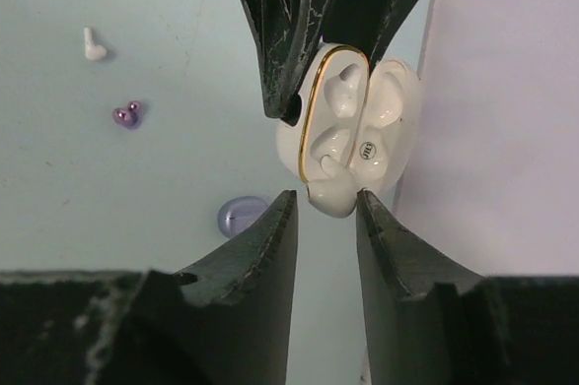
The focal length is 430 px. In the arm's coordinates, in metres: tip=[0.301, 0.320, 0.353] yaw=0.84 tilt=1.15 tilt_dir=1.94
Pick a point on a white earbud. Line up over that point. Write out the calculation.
White earbud: at (93, 50)
Where the gripper would land: (318, 198)
Error right in the picture: about 0.012 m (as if seen from straight overhead; perspective puts the point's pixel left of the landing spot)
Error up in the picture: about 0.128 m
Picture right, in the arm's axes = (cos(yaw), sin(yaw)) = (cos(0.84), sin(0.84)) = (0.667, 0.745)
Picture up, in the arm's axes = (-sin(yaw), cos(yaw)) = (-0.745, 0.667)
Move = error right * picture right + error up * picture up = 0.012 * (0.667, 0.745) + 0.128 * (-0.745, 0.667) = (-0.087, 0.094) m
New position = tip + move = (0.301, 0.320) + (-0.087, 0.094) = (0.214, 0.414) m
Length of the move = sqrt((-0.087)^2 + 0.094^2) = 0.128 m
Lined up already (within 0.02 m)? 0.128 >= 0.02, so no
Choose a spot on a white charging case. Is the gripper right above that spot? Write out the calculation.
White charging case: at (346, 146)
Where the gripper would land: (318, 198)
Error right in the picture: about 0.010 m
Error up in the picture: about 0.019 m
Picture right, in the arm's axes = (cos(yaw), sin(yaw)) = (cos(0.84), sin(0.84)) = (0.667, 0.745)
Picture up, in the arm's axes = (-sin(yaw), cos(yaw)) = (-0.745, 0.667)
Move = error right * picture right + error up * picture up = 0.010 * (0.667, 0.745) + 0.019 * (-0.745, 0.667) = (-0.007, 0.020) m
New position = tip + move = (0.301, 0.320) + (-0.007, 0.020) = (0.294, 0.340) m
Length of the move = sqrt((-0.007)^2 + 0.020^2) = 0.021 m
Lined up (within 0.02 m)? 0.021 >= 0.02, so no
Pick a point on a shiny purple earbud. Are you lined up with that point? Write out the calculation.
Shiny purple earbud: at (125, 114)
Where the gripper would land: (318, 198)
Error right in the picture: about 0.041 m (as if seen from straight overhead; perspective puts the point's pixel left of the landing spot)
Error up in the picture: about 0.069 m
Picture right, in the arm's axes = (cos(yaw), sin(yaw)) = (cos(0.84), sin(0.84)) = (0.667, 0.745)
Picture up, in the arm's axes = (-sin(yaw), cos(yaw)) = (-0.745, 0.667)
Move = error right * picture right + error up * picture up = 0.041 * (0.667, 0.745) + 0.069 * (-0.745, 0.667) = (-0.024, 0.077) m
New position = tip + move = (0.301, 0.320) + (-0.024, 0.077) = (0.277, 0.397) m
Length of the move = sqrt((-0.024)^2 + 0.077^2) = 0.081 m
Lined up (within 0.02 m)? 0.081 >= 0.02, so no
